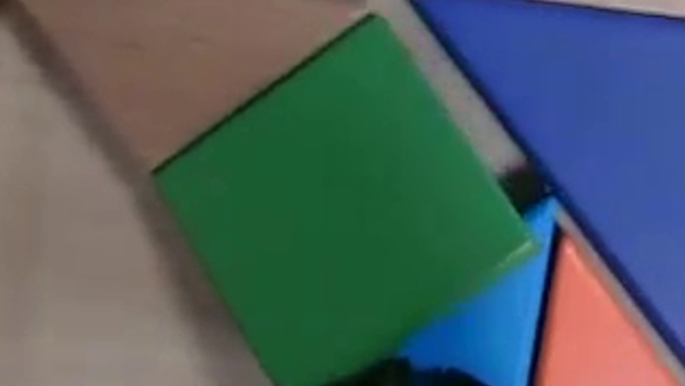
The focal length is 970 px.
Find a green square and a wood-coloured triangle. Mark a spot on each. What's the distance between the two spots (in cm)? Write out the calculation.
Green square: at (343, 204), depth: about 11.7 cm
Wood-coloured triangle: at (135, 44), depth: about 11.7 cm
Difference in the image plane: about 3.1 cm
Depth difference = 11.7 - 11.7 = 0.0 cm
Total distance = sqrt(difference in the image plane^2 + depth difference^2) = sqrt(3.1^2 + 0.0^2) = 3.1 cm
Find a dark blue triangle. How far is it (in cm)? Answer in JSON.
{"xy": [647, 142], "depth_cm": 11.7}
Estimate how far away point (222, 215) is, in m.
0.118
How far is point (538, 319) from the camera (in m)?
0.121
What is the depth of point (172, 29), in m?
0.116
